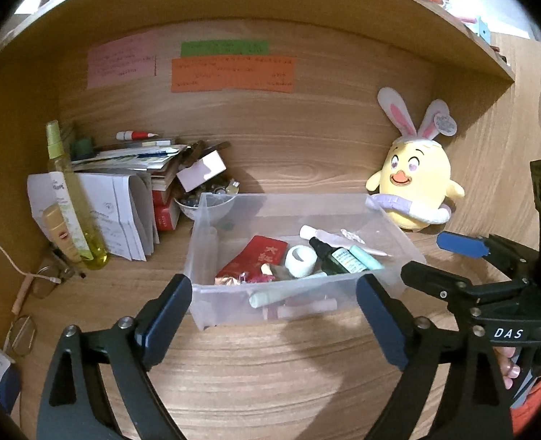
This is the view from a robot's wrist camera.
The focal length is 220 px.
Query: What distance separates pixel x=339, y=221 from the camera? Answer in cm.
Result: Around 35.9 cm
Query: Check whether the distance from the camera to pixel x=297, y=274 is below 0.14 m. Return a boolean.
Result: False
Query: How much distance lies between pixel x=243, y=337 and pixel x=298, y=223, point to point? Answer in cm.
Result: Around 19.3 cm
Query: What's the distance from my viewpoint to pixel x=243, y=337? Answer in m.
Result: Around 0.213 m
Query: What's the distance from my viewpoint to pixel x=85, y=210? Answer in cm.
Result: Around 22.8 cm
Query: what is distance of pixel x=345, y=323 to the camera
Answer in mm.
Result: Around 229 mm
